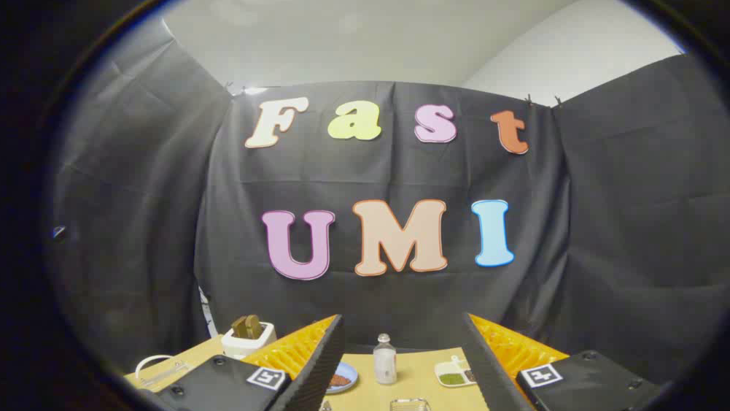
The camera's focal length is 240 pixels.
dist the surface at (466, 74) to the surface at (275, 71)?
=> Approx. 226.8 centimetres.
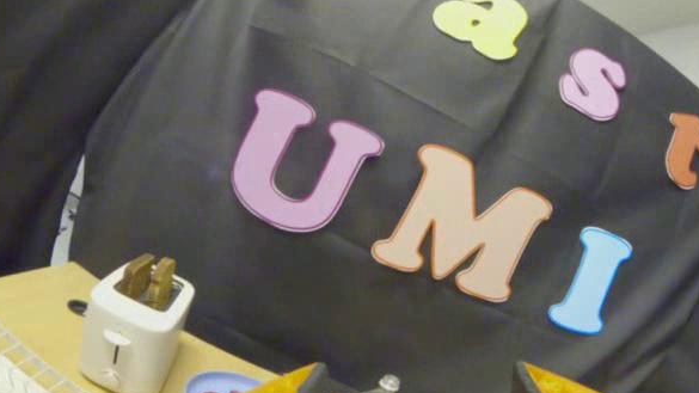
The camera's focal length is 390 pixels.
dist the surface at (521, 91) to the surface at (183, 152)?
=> Approx. 85.0 centimetres.
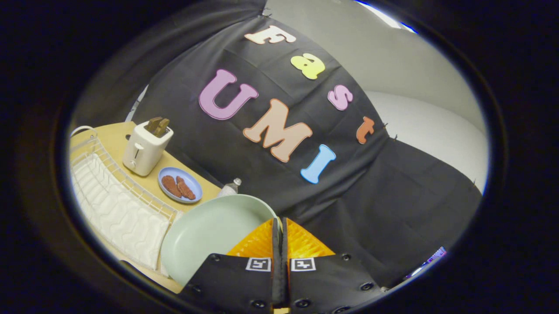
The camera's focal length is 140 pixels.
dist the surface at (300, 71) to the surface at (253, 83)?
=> Approx. 35.3 centimetres.
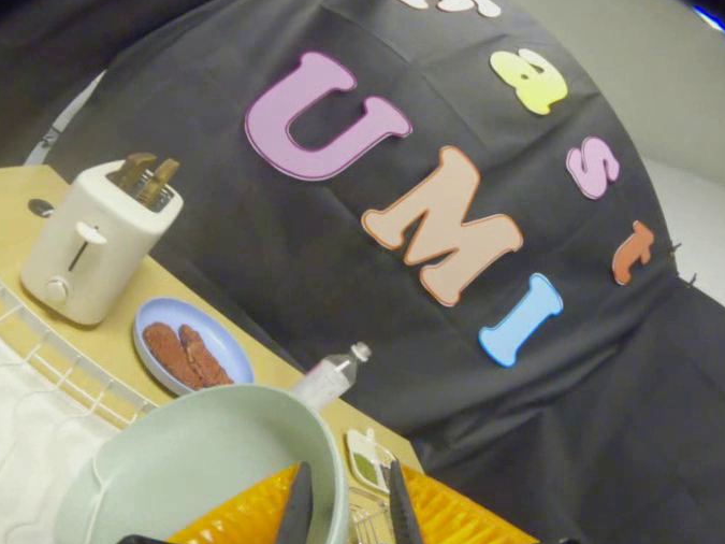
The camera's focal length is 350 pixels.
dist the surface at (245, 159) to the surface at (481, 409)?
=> Approx. 102.5 centimetres.
